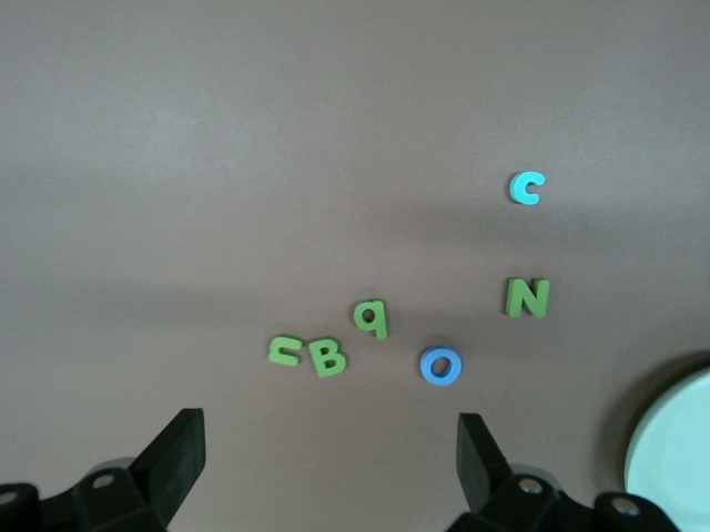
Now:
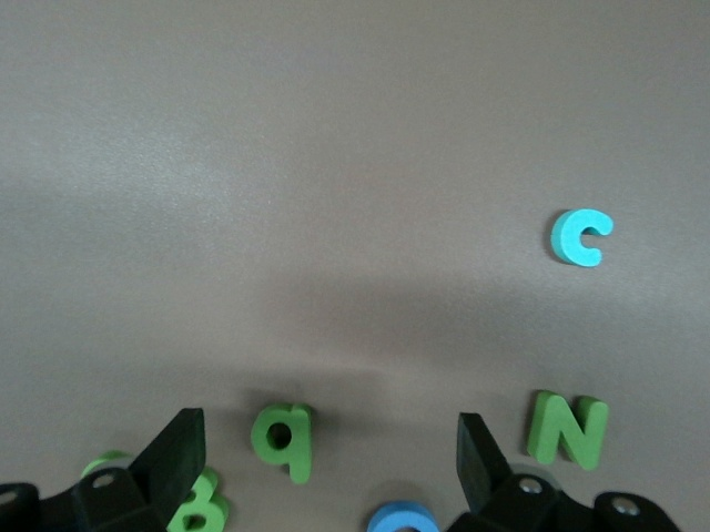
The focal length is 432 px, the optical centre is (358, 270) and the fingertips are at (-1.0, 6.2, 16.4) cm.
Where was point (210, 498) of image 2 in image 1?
[336, 351]
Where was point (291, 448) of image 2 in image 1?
[375, 321]
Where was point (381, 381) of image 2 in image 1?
[419, 281]
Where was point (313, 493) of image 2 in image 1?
[389, 344]
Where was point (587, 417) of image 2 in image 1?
[537, 289]
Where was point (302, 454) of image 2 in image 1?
[381, 324]
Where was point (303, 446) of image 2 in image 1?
[382, 319]
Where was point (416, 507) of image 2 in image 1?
[446, 346]
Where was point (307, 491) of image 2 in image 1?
[386, 343]
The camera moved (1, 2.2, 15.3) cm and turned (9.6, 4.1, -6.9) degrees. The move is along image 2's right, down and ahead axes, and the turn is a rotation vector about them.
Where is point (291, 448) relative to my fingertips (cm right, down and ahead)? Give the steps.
Same point in image 1: (375, 321)
Lens distortion: small
Corrected for the turn = (375, 321) rotated by (-9.6, -4.1, 6.9) degrees = (333, 396)
Parallax in y = 396 - 448 = -52 px
Pixels from centre = 396 - 270 = 126 px
Depth = (focal length × move down - pixels from centre × move ahead) / parallax = (432 × 2.2 - 126 × 15.3) / (-52) = (950.4 - 1927.8) / (-52) = -977.4 / (-52) = 18.8 cm
Right of the camera = (x - centre x) × depth / focal length = (291 - 358) × 18.8 / 432 = -2.9 cm
Down from the camera = (y - centre y) × depth / focal length = (448 - 270) × 18.8 / 432 = 7.7 cm
From the fingertips = (right, down, depth) - fingertips = (-2.9, 7.7, 18.8) - (-1.0, 6.2, 16.4) = (-1.9, 1.5, 2.4) cm
Between the fingers? no
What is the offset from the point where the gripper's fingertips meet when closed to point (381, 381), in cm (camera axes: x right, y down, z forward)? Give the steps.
Same point in image 1: (419, 281)
Lens distortion: small
Corrected for the turn = (419, 281) rotated by (-9.6, -4.1, 6.9) degrees = (382, 359)
Parallax in y = 359 - 381 = -22 px
Pixels from centre = 359 - 270 = 89 px
Depth = (focal length × move down - pixels from centre × move ahead) / parallax = (432 × 2.2 - 89 × 15.3) / (-22) = (950.4 - 1361.7) / (-22) = -411.3 / (-22) = 18.7 cm
Right of the camera = (x - centre x) × depth / focal length = (381 - 358) × 18.7 / 432 = 1.0 cm
Down from the camera = (y - centre y) × depth / focal length = (381 - 270) × 18.7 / 432 = 4.8 cm
From the fingertips = (right, down, depth) - fingertips = (1.0, 4.8, 18.7) - (-1.0, 6.2, 16.4) = (2.0, -1.4, 2.3) cm
Between the fingers? no
